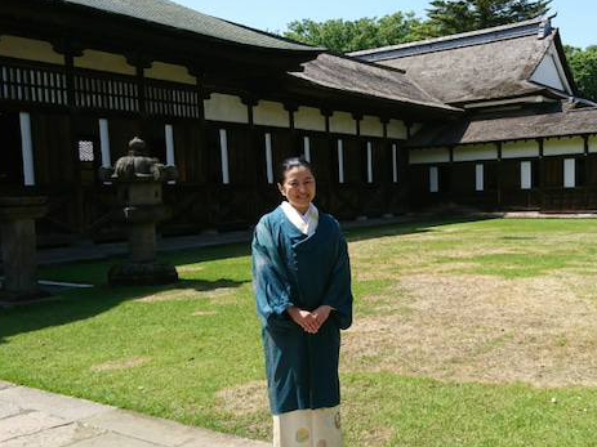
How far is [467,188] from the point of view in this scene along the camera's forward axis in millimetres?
23329

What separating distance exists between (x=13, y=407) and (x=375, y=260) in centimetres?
694

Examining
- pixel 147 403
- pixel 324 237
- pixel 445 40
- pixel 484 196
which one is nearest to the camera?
pixel 324 237

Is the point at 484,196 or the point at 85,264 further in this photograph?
the point at 484,196

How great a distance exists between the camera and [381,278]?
8.30 m

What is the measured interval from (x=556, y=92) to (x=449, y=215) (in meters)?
7.63

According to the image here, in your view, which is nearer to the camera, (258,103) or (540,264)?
(540,264)

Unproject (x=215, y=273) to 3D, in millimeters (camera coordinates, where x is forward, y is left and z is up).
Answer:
(9416, 1193, -747)

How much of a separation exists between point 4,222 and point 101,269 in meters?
2.83

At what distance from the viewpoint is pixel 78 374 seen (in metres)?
4.69

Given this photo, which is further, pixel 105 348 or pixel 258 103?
pixel 258 103

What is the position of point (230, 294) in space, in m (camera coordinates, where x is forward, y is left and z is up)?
(7.57, 0.80, -0.85)

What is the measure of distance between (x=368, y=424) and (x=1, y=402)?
239 cm

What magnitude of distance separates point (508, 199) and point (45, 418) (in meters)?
20.7

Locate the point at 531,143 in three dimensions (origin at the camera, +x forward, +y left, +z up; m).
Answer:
(21.60, -8.38, 2.89)

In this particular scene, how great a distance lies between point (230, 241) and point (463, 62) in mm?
18366

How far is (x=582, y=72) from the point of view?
40.5 metres

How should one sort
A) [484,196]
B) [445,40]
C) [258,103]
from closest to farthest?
1. [258,103]
2. [484,196]
3. [445,40]

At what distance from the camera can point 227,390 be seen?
4060 mm

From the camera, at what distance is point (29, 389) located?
4.42 m

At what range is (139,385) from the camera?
4314mm

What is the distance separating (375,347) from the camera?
4891 millimetres

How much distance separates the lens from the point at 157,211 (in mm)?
8610
